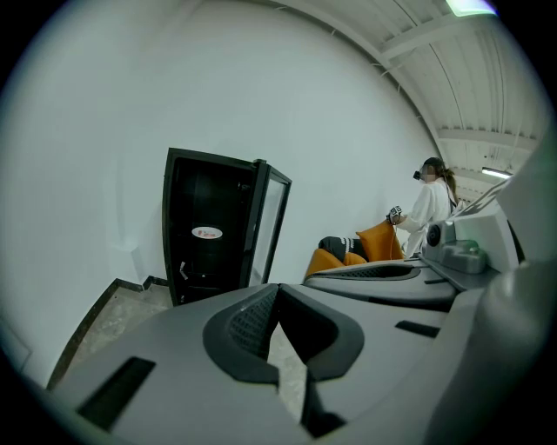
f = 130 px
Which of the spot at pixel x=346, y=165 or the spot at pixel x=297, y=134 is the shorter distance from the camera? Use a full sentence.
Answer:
For the spot at pixel x=346, y=165 versus the spot at pixel x=297, y=134, closer to the camera is the spot at pixel x=297, y=134.
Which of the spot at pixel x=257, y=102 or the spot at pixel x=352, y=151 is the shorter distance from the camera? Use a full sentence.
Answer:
For the spot at pixel x=257, y=102 versus the spot at pixel x=352, y=151, closer to the camera is the spot at pixel x=257, y=102.
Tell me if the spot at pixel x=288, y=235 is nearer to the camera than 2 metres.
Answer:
Yep
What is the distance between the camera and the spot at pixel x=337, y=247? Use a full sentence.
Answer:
Measured from the camera, the spot at pixel x=337, y=247 is 1.161 metres away.
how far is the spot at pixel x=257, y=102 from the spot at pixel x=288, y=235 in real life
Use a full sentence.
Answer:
distance from the spot at pixel x=288, y=235 to the spot at pixel x=257, y=102 is roughly 1.034 metres
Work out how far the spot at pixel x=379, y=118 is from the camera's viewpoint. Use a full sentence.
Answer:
Looking through the camera, the spot at pixel x=379, y=118 is about 1.041 metres away.
